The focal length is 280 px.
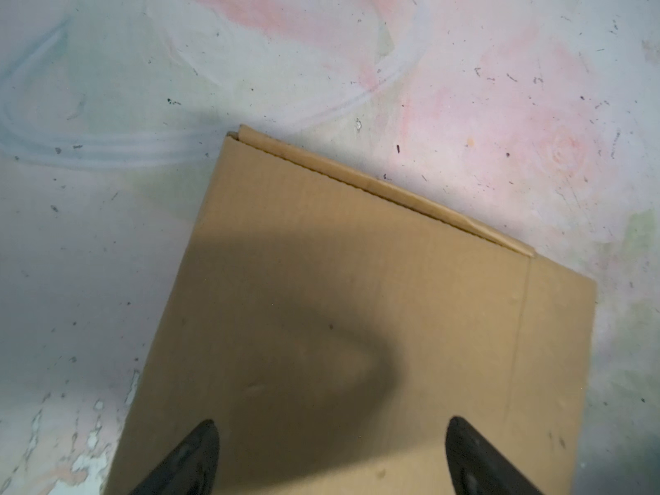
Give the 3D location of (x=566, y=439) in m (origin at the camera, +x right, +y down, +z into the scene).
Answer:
(0.108, 0.082, 0.120)

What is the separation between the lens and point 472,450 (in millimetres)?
72

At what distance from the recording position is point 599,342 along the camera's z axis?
0.684ft

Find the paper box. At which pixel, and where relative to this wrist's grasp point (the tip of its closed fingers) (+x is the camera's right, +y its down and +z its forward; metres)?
(373,300), offset (0.019, -0.037, 0.025)

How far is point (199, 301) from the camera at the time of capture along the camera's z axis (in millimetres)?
104

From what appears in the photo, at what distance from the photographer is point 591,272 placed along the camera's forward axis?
0.217m

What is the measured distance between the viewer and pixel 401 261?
0.402 ft

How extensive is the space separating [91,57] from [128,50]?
0.019 metres

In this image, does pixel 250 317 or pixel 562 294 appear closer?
pixel 250 317

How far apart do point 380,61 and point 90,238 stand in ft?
0.687

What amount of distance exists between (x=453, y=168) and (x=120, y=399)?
24.4 centimetres

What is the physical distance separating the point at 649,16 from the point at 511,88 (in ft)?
0.597

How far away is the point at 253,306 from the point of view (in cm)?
10.5

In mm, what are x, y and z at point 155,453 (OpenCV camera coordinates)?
(-59, 65, 88)

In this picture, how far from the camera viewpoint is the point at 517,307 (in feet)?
0.434

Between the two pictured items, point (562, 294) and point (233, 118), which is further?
point (233, 118)

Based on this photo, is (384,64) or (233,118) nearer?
(233,118)

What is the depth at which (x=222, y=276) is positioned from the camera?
107 mm
